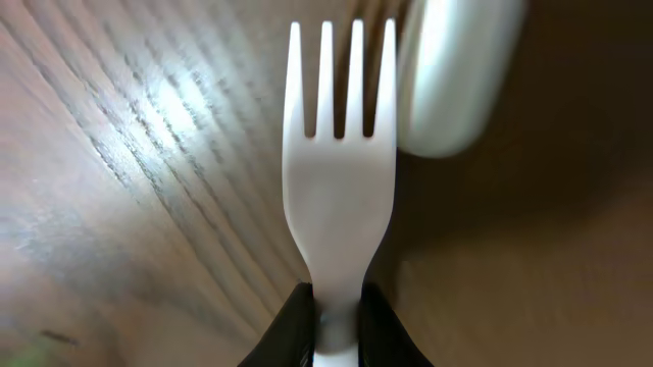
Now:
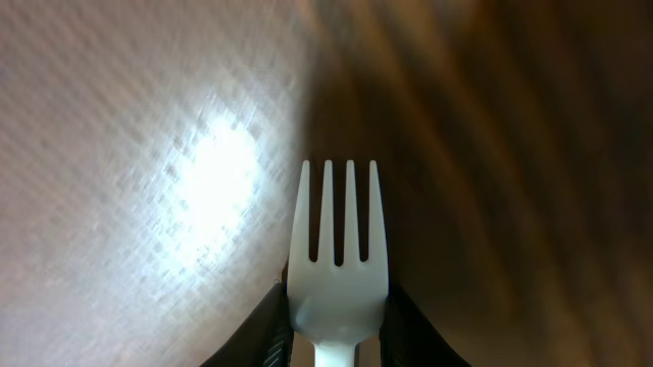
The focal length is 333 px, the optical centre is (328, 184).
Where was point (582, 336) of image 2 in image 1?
out of view
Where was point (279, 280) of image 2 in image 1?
on the gripper
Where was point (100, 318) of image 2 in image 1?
out of view
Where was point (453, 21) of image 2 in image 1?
out of view
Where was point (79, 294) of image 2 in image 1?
out of view
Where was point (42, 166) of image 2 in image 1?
out of view
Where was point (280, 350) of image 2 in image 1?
on the gripper
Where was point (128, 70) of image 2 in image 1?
out of view
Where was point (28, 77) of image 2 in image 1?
out of view
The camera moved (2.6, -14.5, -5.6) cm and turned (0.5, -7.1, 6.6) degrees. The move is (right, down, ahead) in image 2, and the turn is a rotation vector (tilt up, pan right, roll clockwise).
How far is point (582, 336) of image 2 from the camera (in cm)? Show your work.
Match in image 1: out of view, so can't triangulate
Depth ≈ 10.0 cm
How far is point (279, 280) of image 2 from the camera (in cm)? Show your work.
Match in image 1: it moves with the camera, so can't triangulate
Depth ≈ 9.7 cm
